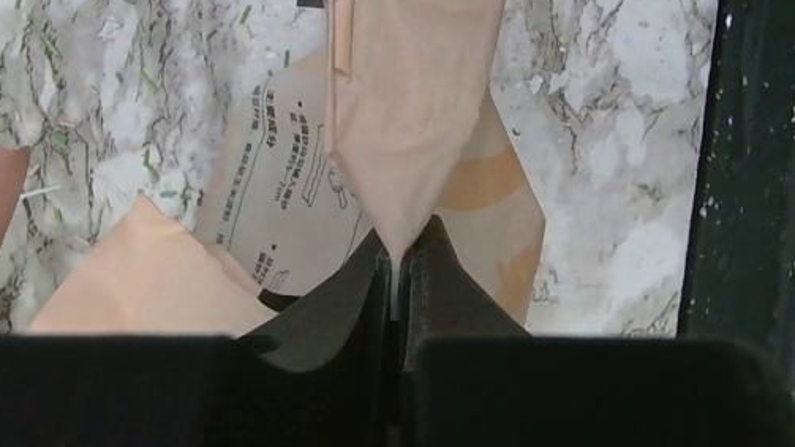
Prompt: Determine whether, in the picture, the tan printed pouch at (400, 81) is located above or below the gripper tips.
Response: Above.

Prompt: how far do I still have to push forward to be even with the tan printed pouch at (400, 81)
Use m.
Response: 0.007

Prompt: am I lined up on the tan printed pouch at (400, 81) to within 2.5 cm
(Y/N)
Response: N.

